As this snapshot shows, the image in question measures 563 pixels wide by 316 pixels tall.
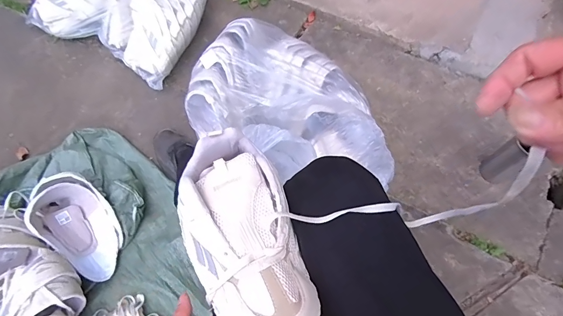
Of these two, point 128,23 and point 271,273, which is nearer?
point 271,273

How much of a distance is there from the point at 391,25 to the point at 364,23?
8.2 centimetres

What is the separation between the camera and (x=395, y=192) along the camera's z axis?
87.5cm

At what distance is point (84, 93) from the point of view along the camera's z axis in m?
1.010

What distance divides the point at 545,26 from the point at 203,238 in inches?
50.88

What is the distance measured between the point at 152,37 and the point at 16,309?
0.711 m

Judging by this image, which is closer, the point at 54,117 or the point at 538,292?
the point at 538,292

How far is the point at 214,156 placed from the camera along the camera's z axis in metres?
0.406

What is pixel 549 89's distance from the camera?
0.768 ft

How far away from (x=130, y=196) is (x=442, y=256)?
71.3cm

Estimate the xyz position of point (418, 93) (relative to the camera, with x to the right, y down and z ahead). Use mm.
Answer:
(397, -187, 1035)

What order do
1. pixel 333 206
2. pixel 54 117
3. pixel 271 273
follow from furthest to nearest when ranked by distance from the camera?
pixel 54 117
pixel 333 206
pixel 271 273

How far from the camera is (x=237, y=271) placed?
13.17 inches

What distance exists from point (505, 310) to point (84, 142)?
1053 millimetres

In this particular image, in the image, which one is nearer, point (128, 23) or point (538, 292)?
point (538, 292)

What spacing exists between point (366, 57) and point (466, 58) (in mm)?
290

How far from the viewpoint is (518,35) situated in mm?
1112

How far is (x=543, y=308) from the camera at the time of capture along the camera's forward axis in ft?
2.532

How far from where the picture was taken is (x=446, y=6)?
1.152 meters

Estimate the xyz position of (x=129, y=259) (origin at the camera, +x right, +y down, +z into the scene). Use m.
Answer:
(-0.344, 0.229, 0.770)

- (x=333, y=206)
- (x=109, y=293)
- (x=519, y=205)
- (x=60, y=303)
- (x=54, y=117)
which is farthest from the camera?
(x=54, y=117)

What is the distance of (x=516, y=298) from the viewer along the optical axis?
0.769m

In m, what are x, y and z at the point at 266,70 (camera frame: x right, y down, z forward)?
(-0.038, -0.218, 0.876)
